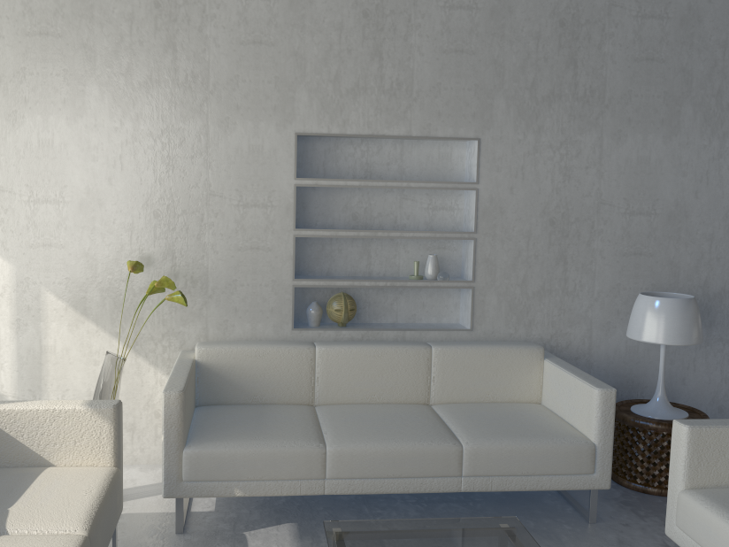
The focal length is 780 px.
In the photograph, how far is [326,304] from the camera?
13.7 ft

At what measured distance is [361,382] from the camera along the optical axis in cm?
378

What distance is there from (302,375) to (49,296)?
1.29 m

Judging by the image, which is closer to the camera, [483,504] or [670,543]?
[670,543]

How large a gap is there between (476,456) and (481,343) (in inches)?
29.7

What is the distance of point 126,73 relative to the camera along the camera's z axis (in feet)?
12.2

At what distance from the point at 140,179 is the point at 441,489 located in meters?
2.01

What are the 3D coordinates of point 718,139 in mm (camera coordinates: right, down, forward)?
(1851, -701, 4167)

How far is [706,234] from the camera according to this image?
4215 millimetres

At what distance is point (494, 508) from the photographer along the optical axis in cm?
353

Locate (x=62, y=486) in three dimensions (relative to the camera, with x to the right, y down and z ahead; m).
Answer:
(-1.02, 0.72, 2.61)

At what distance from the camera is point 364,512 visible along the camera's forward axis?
3.44 metres

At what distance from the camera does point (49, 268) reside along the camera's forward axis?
12.3 ft

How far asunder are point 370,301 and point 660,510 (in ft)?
5.60

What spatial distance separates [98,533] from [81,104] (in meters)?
2.13

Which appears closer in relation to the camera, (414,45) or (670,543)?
(670,543)

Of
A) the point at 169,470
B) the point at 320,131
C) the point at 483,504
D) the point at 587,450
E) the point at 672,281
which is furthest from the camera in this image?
the point at 672,281

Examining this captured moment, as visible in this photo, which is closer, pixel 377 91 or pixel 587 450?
pixel 587 450

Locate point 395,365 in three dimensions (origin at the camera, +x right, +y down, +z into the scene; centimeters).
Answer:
(15, 45, 380)

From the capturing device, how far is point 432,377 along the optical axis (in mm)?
3844

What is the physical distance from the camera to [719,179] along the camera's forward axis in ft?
13.7

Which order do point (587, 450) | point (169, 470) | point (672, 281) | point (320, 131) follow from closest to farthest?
point (169, 470), point (587, 450), point (320, 131), point (672, 281)

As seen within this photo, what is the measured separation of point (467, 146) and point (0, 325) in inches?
99.4
